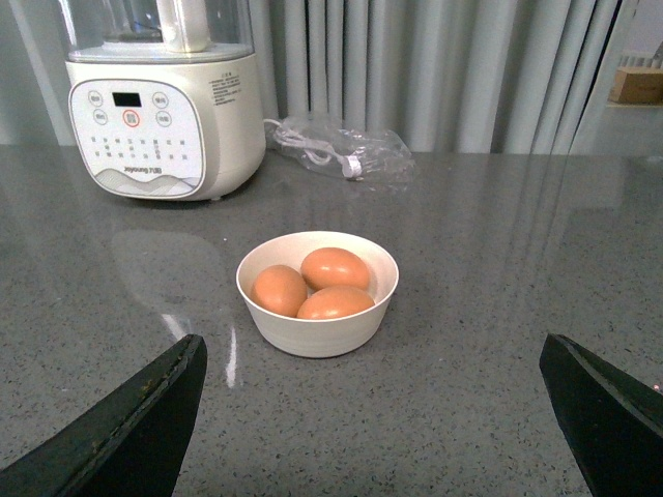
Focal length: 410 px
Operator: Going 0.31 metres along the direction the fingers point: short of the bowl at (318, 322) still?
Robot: no
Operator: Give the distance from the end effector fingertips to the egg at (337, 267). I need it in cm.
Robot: 22.2
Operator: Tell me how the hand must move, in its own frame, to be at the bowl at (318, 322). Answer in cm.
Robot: left: 1.7; down: 9.5; forward: 12.4
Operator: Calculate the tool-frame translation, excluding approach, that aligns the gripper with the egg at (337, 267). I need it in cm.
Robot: left: 0.5; down: 10.1
